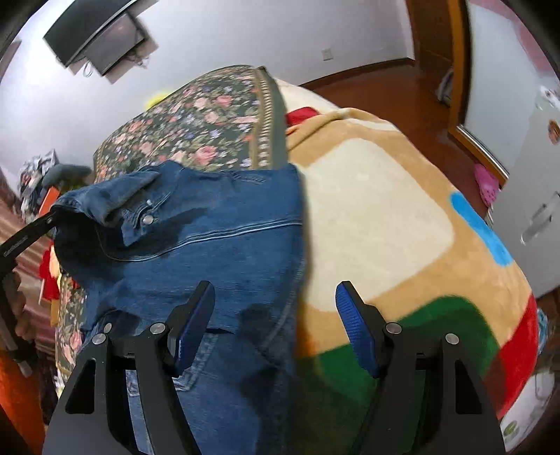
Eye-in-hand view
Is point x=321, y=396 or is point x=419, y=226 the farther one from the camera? Point x=419, y=226.
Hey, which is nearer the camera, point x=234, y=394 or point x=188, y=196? Point x=234, y=394.
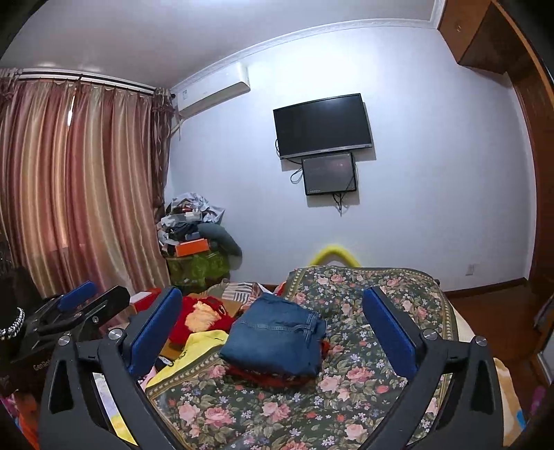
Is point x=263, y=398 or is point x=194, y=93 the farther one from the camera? Point x=194, y=93.
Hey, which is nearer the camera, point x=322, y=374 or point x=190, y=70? Point x=322, y=374.
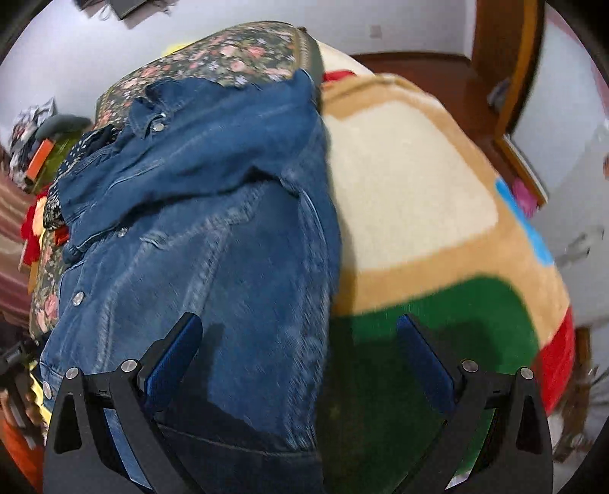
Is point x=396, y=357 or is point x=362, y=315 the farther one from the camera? Point x=362, y=315.
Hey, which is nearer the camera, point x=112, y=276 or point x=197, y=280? Point x=197, y=280.
